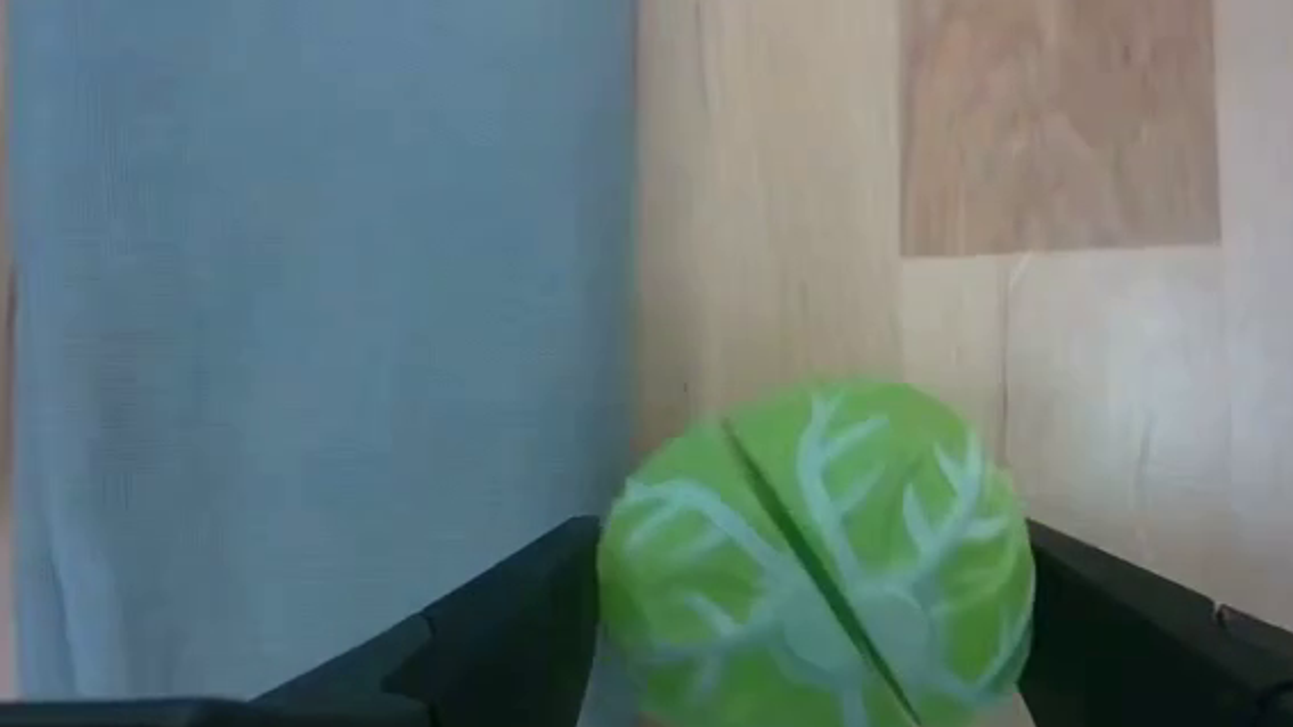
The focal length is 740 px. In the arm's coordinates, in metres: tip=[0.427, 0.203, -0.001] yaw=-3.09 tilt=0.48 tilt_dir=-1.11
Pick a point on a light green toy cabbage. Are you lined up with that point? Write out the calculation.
Light green toy cabbage: pixel (819, 568)
Going straight down, the gripper lands at: (794, 540)
Offset right in the image: about 0.006 m
Offset up in the image: about 0.000 m
Image right, in the arm's axes = (cos(yaw), sin(yaw)) = (cos(-3.09), sin(-3.09)) = (-0.999, -0.052)
Image up, in the arm's axes = (-sin(yaw), cos(yaw)) = (0.052, -0.999)
Move = offset right * image right + offset up * image up = 0.006 * (-0.999, -0.052) + 0.000 * (0.052, -0.999) = (-0.006, 0.000) m
Target = tip + move = (0.427, 0.203) + (-0.006, 0.000) = (0.421, 0.203) m
Length of the move = sqrt((-0.006)^2 + 0.000^2) = 0.006 m
Lined up (within 0.02 m)? 0.006 < 0.02, so yes
